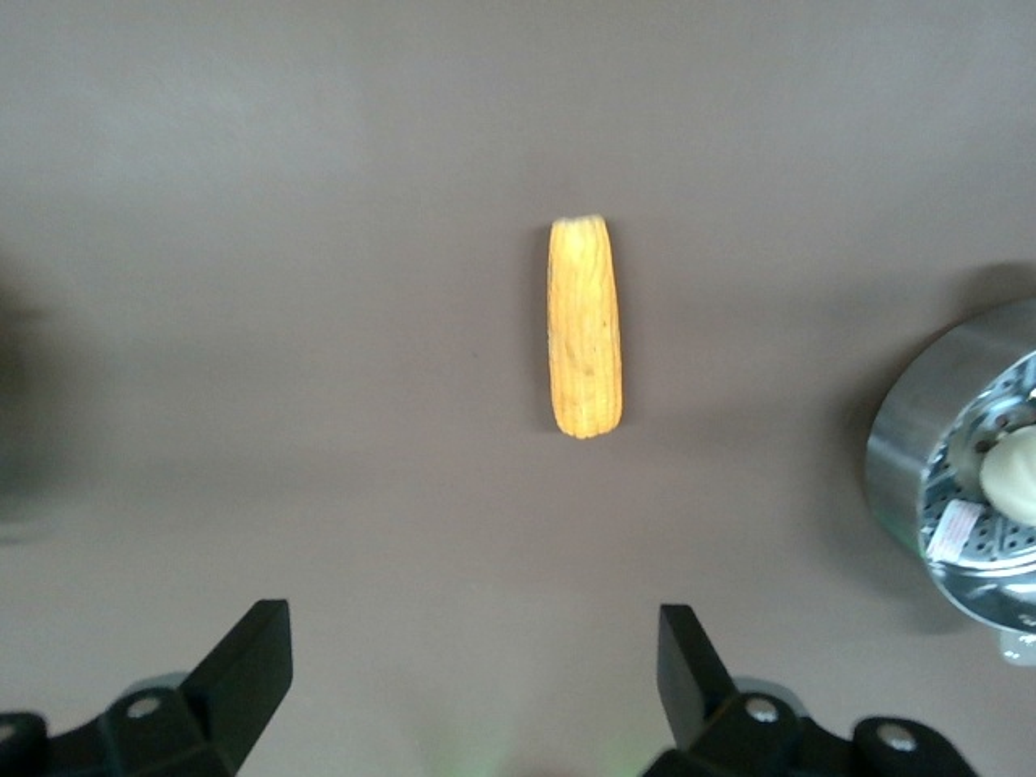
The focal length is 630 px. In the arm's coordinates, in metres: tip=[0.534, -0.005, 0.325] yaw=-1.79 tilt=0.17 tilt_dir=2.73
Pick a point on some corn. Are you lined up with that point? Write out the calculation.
Corn: pixel (580, 275)
Where the gripper would land: (517, 349)
Error right in the picture ≈ 0.044 m
Error up in the picture ≈ 0.059 m
Picture right, in the arm's axes = (cos(yaw), sin(yaw)) = (cos(-1.79), sin(-1.79)) = (-0.217, -0.976)
Picture up, in the arm's axes = (-sin(yaw), cos(yaw)) = (0.976, -0.217)
Move = error right * picture right + error up * picture up = 0.044 * (-0.217, -0.976) + 0.059 * (0.976, -0.217) = (0.048, -0.056) m
Goal = tip + move = (0.534, -0.005) + (0.048, -0.056) = (0.582, -0.061) m
Length of the move = sqrt(0.048^2 + (-0.056)^2) = 0.074 m
Lined up (within 0.02 m)? 0.074 >= 0.02, so no
